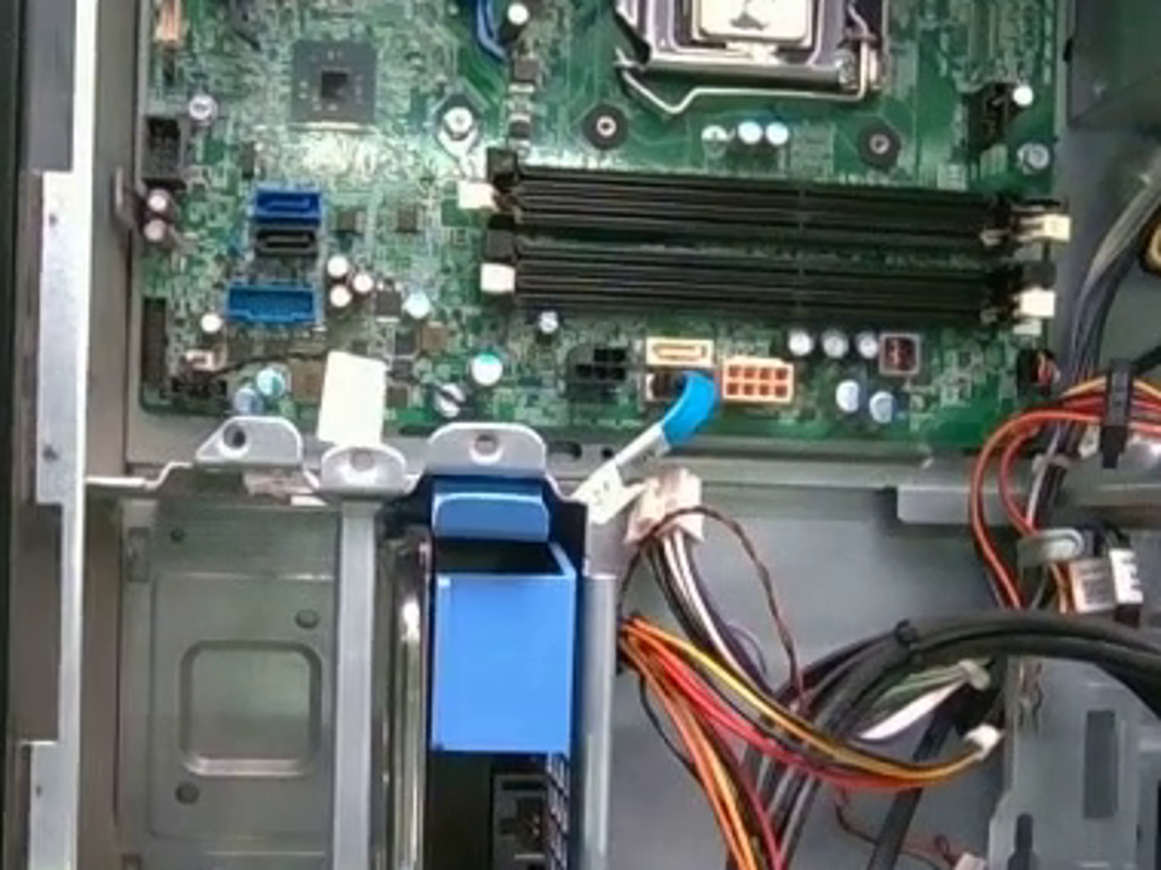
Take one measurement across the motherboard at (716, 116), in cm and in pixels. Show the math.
Real span ~ 24.5 cm
Opposite edges: (142, 116), (1055, 116)
Apparent span = 1055 - 142 = 913 px
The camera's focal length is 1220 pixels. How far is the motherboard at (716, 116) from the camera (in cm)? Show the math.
Distance = focal length * real span / apparent span = 1220 * 24.5 / 913 = 32.7 cm
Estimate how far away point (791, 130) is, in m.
0.323
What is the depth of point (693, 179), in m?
0.317
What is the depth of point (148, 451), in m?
0.315
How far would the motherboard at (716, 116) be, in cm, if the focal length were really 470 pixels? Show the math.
Distance = focal length * real span / apparent span = 470 * 24.5 / 913 = 12.6 cm
